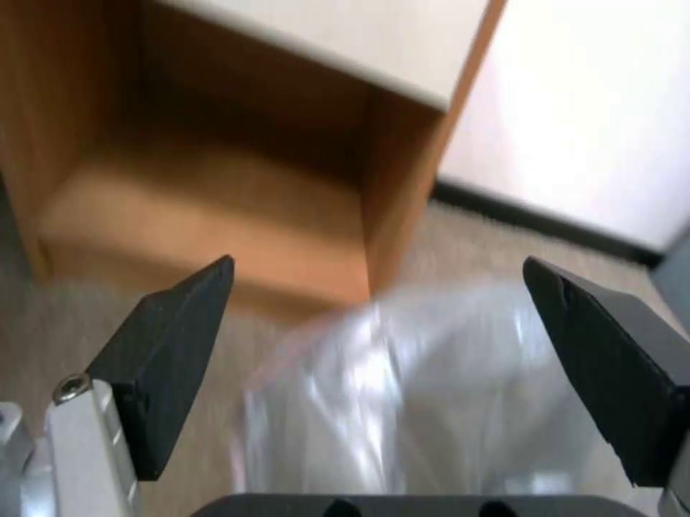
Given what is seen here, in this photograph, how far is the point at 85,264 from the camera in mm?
388

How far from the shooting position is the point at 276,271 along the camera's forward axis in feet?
1.39

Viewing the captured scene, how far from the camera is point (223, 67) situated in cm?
55.5

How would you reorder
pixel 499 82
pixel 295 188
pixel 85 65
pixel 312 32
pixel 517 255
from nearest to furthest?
pixel 312 32 → pixel 85 65 → pixel 295 188 → pixel 499 82 → pixel 517 255

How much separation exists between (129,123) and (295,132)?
0.802ft

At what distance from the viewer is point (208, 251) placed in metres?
0.41

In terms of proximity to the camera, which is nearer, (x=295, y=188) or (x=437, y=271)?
(x=295, y=188)

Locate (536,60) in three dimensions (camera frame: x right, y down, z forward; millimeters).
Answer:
(335, -260, 617)

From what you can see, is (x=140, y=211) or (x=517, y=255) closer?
(x=140, y=211)

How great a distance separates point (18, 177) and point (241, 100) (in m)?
0.33

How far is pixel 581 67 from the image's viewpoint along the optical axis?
24.69 inches

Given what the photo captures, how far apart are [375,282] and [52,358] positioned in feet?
1.14

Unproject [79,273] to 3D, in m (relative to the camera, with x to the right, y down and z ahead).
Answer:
(-0.301, 0.013, 0.394)

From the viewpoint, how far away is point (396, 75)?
0.29 metres

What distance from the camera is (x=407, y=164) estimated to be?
38.6cm

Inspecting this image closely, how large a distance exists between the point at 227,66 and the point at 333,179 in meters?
0.21

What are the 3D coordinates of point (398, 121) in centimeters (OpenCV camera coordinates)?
(6.5, -12.6, 43.6)

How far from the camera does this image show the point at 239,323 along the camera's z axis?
1.447ft

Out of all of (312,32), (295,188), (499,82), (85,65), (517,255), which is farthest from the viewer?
(517,255)

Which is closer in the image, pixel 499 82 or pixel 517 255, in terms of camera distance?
pixel 499 82

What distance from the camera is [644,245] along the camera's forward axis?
862 millimetres

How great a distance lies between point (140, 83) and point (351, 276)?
396 millimetres

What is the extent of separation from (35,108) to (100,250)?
4.50 inches
